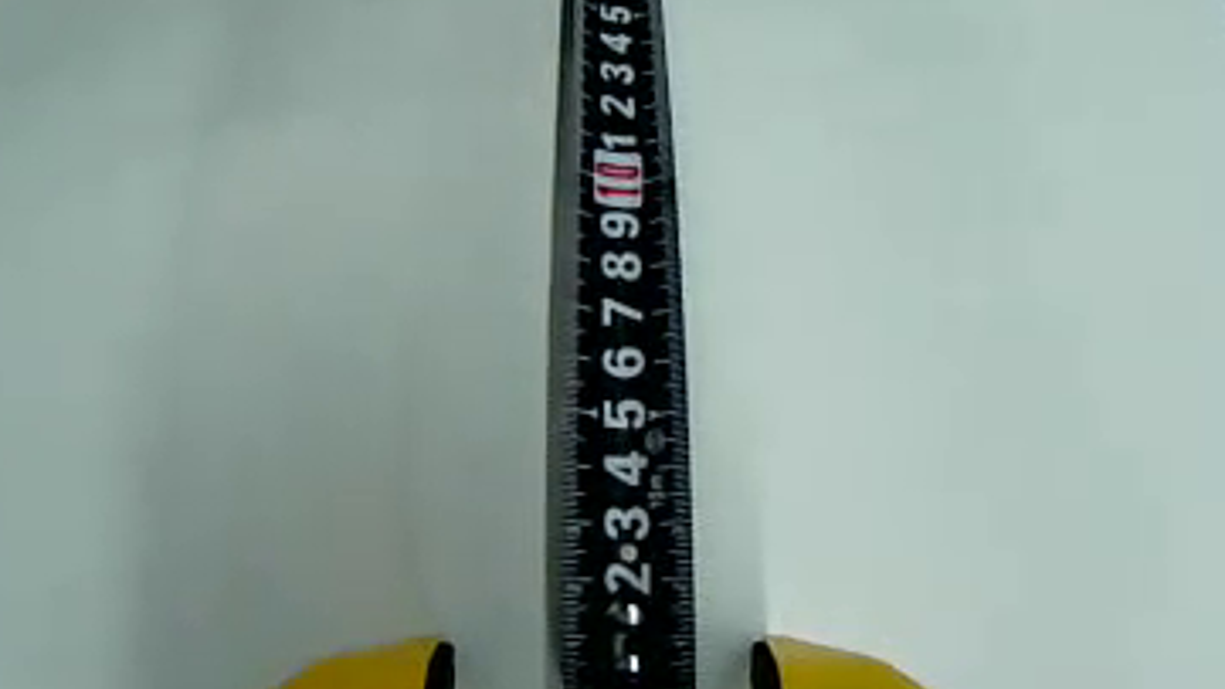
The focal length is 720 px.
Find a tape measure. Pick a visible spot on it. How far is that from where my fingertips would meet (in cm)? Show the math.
Where the fingertips would meet: at (633, 637), depth ≈ 12.5 cm
Tape measure: at (626, 599), depth ≈ 11.6 cm
Forward = object depth − fingertip depth = 11.6 − 12.5 = -0.9 cm
Right of the fingertips ≈ -0.2 cm
Down from the fingertips ≈ -1.2 cm
Distance = √(forward² + right² + down²) = √((-0.9)² + (-0.2)² + (-1.2)²) = 1.5 cm
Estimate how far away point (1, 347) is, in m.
0.146
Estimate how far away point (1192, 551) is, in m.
0.133
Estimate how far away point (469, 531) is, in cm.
13.6
